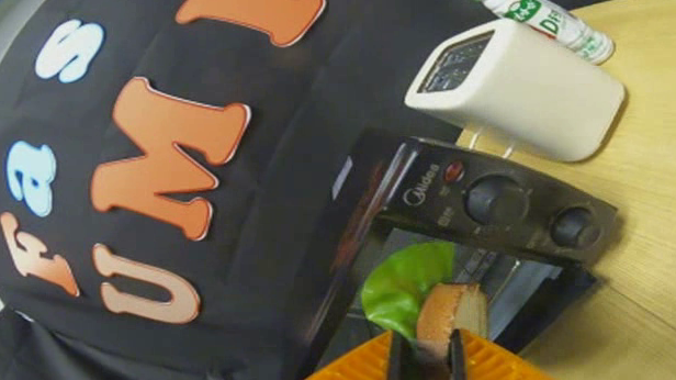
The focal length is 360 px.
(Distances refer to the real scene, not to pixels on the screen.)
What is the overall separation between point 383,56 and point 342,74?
0.077 meters

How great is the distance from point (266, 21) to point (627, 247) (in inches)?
24.53

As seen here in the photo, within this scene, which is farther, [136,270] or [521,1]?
[136,270]

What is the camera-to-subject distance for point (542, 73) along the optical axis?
24.5 cm

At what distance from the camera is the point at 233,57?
1.859 feet

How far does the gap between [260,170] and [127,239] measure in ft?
1.156

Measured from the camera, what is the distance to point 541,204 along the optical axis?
19.9cm

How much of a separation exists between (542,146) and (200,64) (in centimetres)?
55.6

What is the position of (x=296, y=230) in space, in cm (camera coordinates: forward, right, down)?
(67.9, -8.0, 8.5)

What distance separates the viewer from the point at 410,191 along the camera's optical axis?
19.2cm

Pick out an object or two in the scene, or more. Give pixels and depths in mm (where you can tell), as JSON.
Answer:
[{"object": "white-and-green bottle", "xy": [542, 19], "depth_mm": 290}, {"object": "green lettuce leaf", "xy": [400, 283]}, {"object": "cream boxy appliance", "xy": [520, 90], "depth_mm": 251}, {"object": "black toaster oven", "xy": [471, 225], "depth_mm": 199}, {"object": "glass door", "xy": [532, 290]}]

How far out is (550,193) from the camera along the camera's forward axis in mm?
197

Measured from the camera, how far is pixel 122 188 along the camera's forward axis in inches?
24.71

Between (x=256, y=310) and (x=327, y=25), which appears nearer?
(x=327, y=25)

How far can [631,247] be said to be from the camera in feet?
0.663

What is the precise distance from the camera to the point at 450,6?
21.44 inches

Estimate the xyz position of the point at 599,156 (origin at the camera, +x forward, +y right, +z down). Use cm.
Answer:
(26.7, 23.8, -4.1)

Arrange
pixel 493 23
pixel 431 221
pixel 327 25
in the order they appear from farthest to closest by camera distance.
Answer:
pixel 327 25 > pixel 493 23 > pixel 431 221
